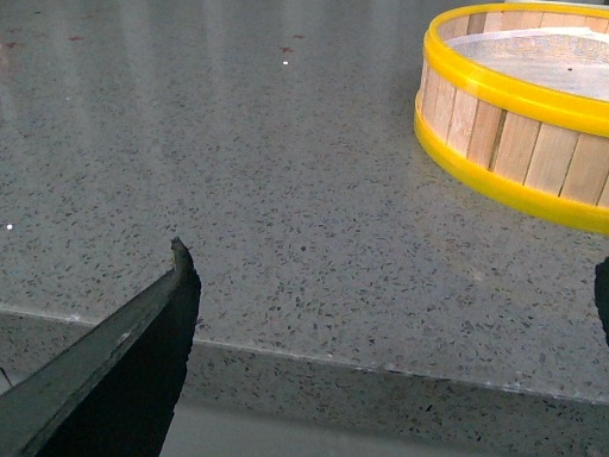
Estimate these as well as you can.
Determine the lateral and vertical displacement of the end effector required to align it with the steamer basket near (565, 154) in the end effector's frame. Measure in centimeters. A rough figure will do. right by 9 cm, then down by 3 cm
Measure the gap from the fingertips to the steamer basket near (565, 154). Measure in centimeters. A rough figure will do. 16 cm
